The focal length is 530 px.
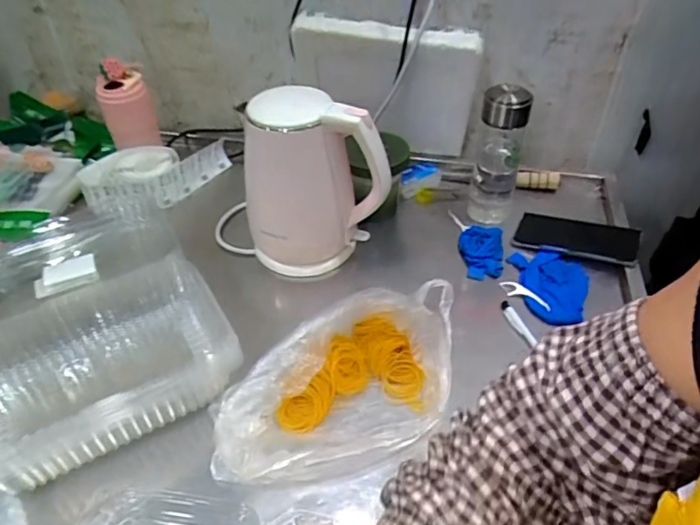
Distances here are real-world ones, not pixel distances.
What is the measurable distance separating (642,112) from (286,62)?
21.30 inches

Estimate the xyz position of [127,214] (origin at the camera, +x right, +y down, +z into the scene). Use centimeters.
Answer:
(-30.7, -6.7, 74.0)

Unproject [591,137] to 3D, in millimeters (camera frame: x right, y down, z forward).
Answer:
(376, -195, 825)

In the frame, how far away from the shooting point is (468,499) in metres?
0.319

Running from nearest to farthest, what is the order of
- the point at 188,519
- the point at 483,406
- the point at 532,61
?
the point at 483,406
the point at 188,519
the point at 532,61

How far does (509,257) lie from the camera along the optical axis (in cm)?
73.2

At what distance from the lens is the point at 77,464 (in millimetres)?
535

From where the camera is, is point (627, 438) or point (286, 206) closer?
point (627, 438)

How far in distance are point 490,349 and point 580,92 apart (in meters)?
0.414

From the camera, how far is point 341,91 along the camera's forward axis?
823mm

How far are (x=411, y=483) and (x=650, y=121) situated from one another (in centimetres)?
71.2

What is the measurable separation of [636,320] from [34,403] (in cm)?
58.9

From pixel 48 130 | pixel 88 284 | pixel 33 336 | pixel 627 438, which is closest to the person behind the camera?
pixel 627 438

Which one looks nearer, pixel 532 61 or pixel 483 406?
pixel 483 406

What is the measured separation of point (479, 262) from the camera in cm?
71.9

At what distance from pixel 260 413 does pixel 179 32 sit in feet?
2.057

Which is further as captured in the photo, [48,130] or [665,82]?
[48,130]

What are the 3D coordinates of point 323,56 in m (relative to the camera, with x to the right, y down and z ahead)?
(-0.036, -0.285, 0.738)

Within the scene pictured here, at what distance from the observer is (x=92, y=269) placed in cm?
66.4

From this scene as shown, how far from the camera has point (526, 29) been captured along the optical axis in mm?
721

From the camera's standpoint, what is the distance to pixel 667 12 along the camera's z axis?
0.704 m

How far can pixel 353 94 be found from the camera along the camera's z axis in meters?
0.824

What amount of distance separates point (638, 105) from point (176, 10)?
0.715m
